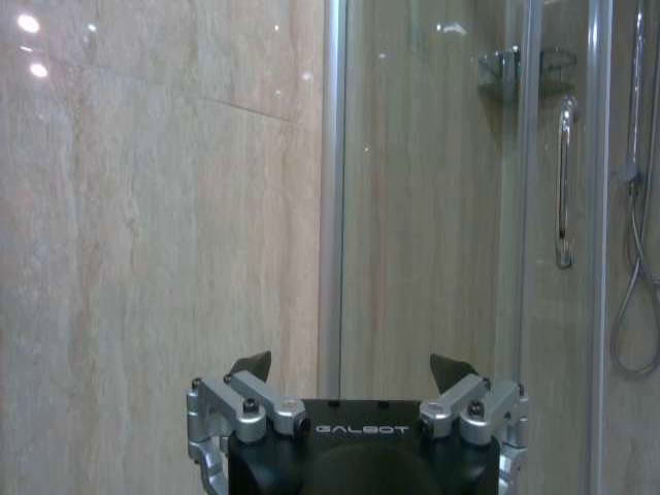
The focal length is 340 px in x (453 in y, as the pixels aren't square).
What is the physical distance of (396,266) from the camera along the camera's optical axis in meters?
0.579

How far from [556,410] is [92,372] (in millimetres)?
614

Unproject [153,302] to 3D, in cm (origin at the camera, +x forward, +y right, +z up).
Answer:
(50.8, -27.5, -5.7)

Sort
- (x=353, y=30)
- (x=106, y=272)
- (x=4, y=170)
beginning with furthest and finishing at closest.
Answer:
(x=353, y=30)
(x=106, y=272)
(x=4, y=170)

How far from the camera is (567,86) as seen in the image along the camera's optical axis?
399mm

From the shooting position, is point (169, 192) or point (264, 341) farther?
point (264, 341)

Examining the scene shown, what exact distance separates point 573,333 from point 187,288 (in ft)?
1.785

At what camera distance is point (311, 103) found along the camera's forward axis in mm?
673

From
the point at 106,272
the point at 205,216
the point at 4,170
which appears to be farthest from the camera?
the point at 205,216

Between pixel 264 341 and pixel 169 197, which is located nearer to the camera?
pixel 169 197

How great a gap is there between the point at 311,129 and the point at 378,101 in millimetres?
143

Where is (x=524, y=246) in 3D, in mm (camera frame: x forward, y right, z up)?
(424, 245, 6)

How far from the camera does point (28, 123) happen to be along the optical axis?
41.1cm

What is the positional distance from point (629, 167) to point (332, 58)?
0.887m

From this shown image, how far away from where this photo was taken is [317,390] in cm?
70.2

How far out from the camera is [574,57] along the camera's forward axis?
39.5cm

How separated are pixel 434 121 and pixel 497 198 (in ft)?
0.467

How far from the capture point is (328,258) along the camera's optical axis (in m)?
0.683

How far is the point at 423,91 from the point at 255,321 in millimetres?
419

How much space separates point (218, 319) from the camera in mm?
573

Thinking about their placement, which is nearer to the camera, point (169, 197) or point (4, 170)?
point (4, 170)

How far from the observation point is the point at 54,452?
44.3 centimetres

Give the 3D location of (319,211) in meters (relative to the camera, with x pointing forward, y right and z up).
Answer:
(0.696, -0.029, 0.064)
